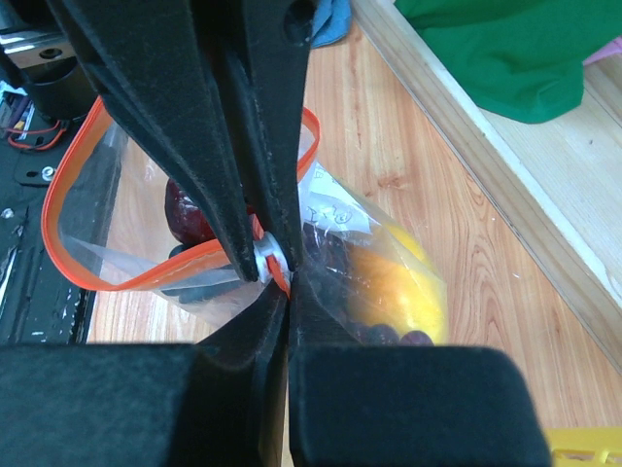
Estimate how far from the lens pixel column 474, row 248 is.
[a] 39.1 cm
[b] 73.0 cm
a
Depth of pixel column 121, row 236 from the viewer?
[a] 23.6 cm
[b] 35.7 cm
b
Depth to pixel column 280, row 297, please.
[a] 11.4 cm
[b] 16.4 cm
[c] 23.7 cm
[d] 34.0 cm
a
